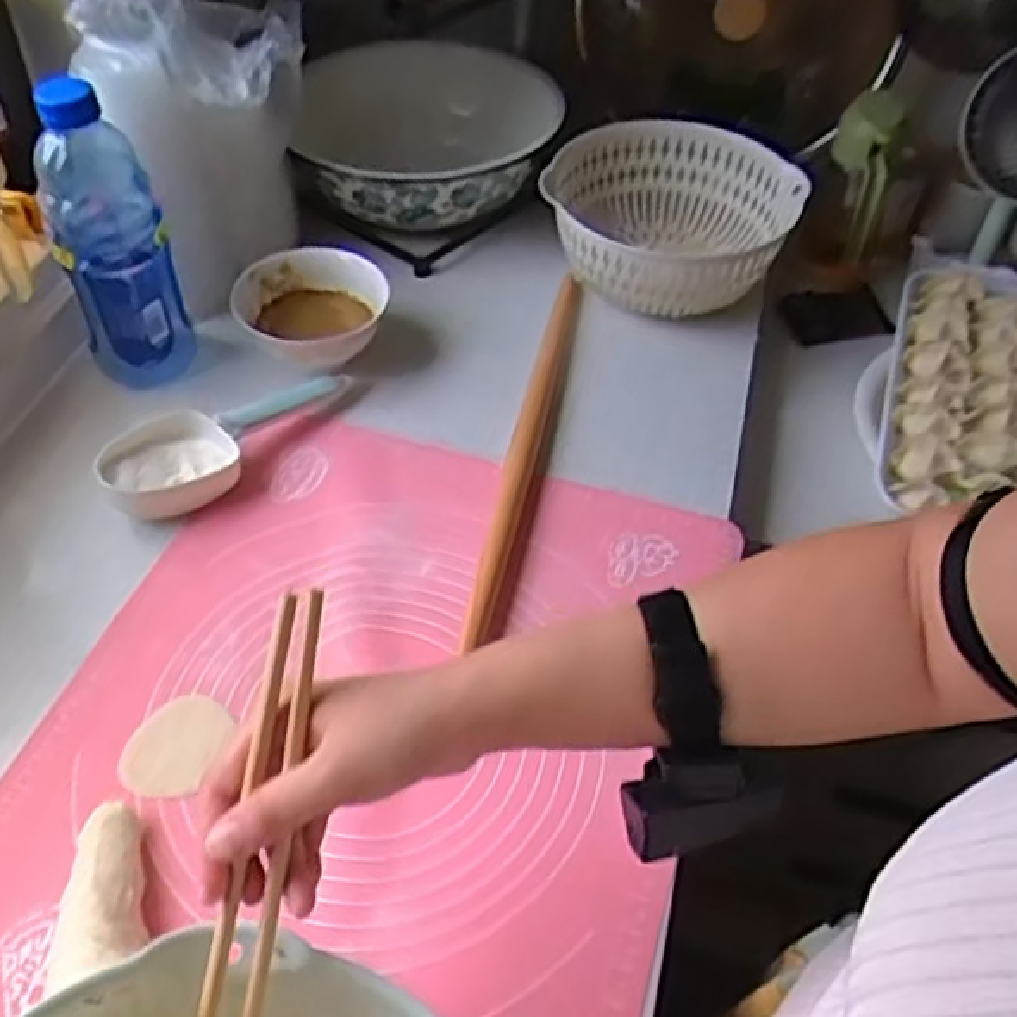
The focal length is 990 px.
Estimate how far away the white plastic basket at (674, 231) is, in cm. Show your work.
Opposite edges: (537, 187), (811, 187)
Actual size ≈ 25.9 cm
Apparent size = 811 - 537 = 274 px
Depth = focal length × actual size / apparent size = 990 × 25.9 / 274 = 93.6 cm
